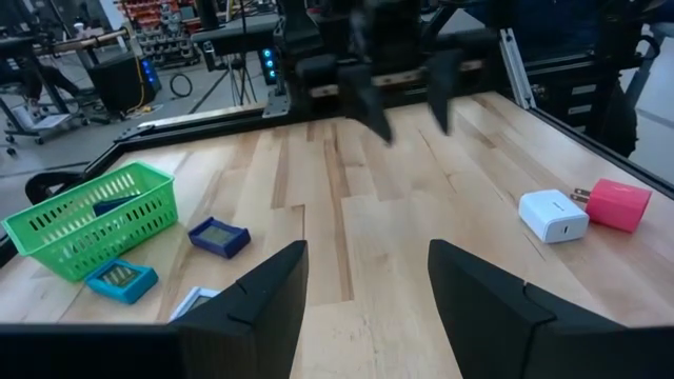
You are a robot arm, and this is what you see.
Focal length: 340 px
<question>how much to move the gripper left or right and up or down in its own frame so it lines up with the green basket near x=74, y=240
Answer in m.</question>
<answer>left: 0.274, then down: 0.103</answer>
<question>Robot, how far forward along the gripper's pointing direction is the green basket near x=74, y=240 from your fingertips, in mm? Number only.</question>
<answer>200</answer>
